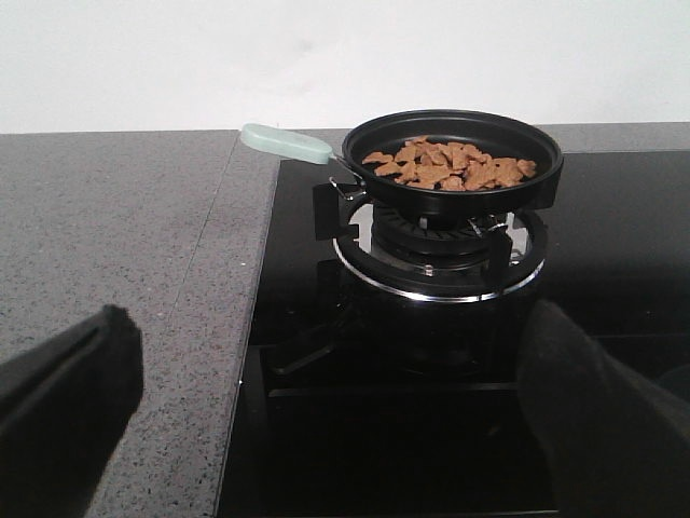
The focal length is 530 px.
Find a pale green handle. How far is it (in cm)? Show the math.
Location: (266, 139)
Endpoints: (242, 132), (333, 155)
Size in the image = sqrt((333 - 242)^2 + (155 - 132)^2) = 94 px
Actual size: about 6.4 cm
Distance from the camera = focal length * actual size / size in the image = 530 * 6.4 / 94 = 36.1 cm
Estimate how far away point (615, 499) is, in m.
0.076
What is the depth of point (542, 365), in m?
0.095
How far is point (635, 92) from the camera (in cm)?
67.5
